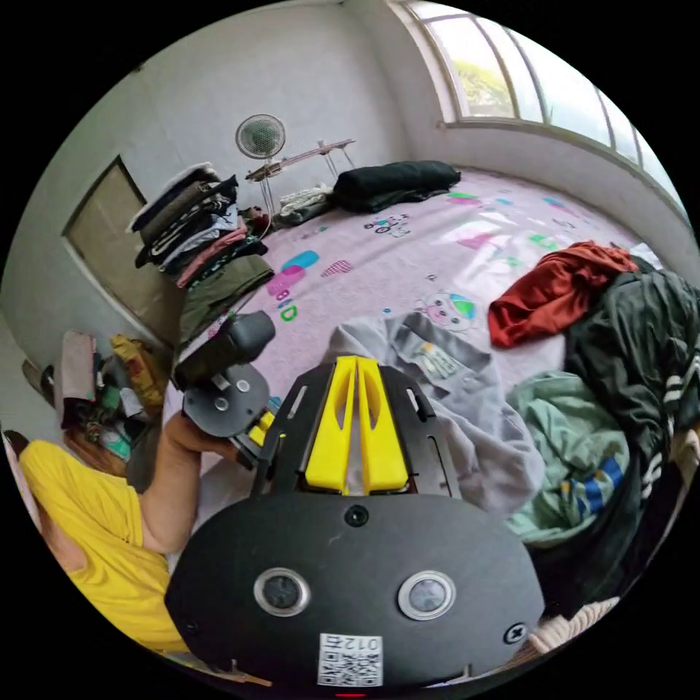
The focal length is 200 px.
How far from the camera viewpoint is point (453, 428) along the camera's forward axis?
152 millimetres

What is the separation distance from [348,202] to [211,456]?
92.3cm

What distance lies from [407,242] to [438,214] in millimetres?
223

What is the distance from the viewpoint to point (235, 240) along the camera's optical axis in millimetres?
600

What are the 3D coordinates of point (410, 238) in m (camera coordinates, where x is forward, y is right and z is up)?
(0.457, 0.150, 0.301)

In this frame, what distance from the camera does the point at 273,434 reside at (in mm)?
72

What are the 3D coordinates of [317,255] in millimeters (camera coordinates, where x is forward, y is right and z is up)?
(541, -98, 290)

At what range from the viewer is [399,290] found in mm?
350

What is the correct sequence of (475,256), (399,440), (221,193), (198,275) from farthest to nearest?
(198,275), (221,193), (475,256), (399,440)

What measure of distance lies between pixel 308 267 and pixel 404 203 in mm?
494

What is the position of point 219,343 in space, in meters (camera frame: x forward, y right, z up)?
(0.115, -0.084, 0.009)

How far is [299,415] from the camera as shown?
8.0 cm

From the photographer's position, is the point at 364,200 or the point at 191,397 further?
the point at 364,200

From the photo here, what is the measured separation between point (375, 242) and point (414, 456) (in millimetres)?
542

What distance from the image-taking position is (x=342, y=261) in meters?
0.472

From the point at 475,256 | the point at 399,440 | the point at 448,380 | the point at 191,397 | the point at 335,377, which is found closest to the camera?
the point at 399,440

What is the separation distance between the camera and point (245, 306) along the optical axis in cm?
49.1

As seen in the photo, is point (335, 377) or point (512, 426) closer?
point (335, 377)

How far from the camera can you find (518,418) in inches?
6.62

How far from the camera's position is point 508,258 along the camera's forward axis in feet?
1.078

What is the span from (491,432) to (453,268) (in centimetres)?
30.9

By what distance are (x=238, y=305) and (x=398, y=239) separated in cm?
46.7
